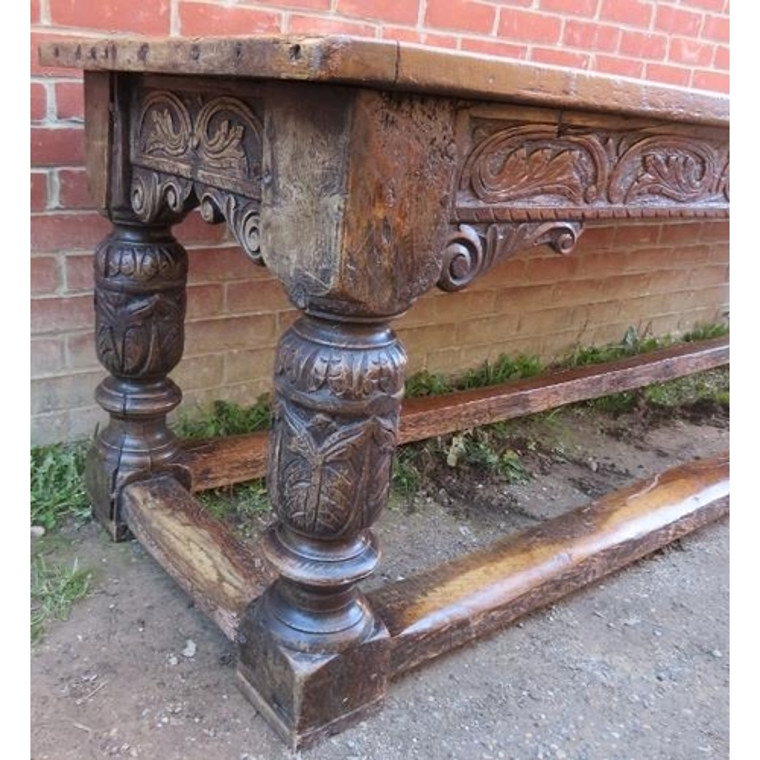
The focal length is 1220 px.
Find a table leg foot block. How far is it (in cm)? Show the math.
Position in the image: (310, 681)
Edges: (237, 674), (386, 689)
Apparent size = √((386 − 237)² + (689 − 674)²) = 150 px
Real size ≈ 18.9 cm
Depth = focal length × real size / apparent size = 1220 × 18.9 / 150 = 153.7 cm
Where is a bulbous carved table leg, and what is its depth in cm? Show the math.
Position in the image: (324, 529)
Edges: (303, 745), (342, 323)
Apparent size = √((342 − 303)² + (745 − 323)²) = 424 px
Real size ≈ 50.6 cm
Depth = focal length × real size / apparent size = 1220 × 50.6 / 424 = 145.6 cm
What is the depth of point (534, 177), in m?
1.446
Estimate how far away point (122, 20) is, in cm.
193.6
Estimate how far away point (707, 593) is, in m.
2.004
